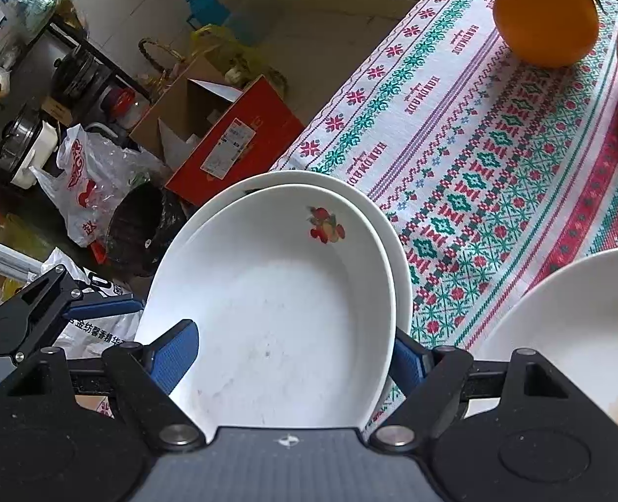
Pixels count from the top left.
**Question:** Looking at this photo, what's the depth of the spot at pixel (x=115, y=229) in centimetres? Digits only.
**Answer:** 91.7

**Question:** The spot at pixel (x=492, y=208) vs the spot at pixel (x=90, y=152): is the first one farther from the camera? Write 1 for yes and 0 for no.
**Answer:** 0

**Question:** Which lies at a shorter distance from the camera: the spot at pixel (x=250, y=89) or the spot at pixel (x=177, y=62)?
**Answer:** spot at pixel (x=250, y=89)

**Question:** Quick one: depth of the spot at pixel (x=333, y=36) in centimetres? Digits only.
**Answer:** 118.2

